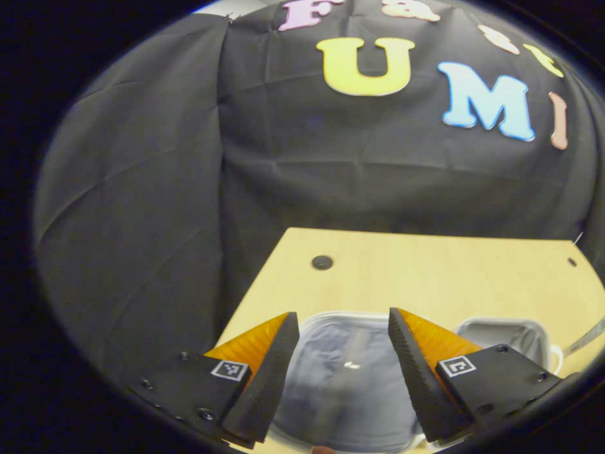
(1) Quick one: point [490, 247] nearer the lens than point [228, 309]? Return a boolean.
Solution: True
(2) Find the distance between point [251, 170] and point [228, 309].
Solution: 847 mm.
(3) How far away does point [350, 289] sit from the point where this was shot?
Solution: 446 mm.
(4) Along the viewing direction, how far away is point [251, 170]?
Solution: 916 mm.
(5) How far from the camera would you say point [416, 306] is?
Solution: 361 mm.
(6) Is point [371, 76] nearer to the point the photo was taken from than point [393, 304]? Return a boolean.
Solution: False
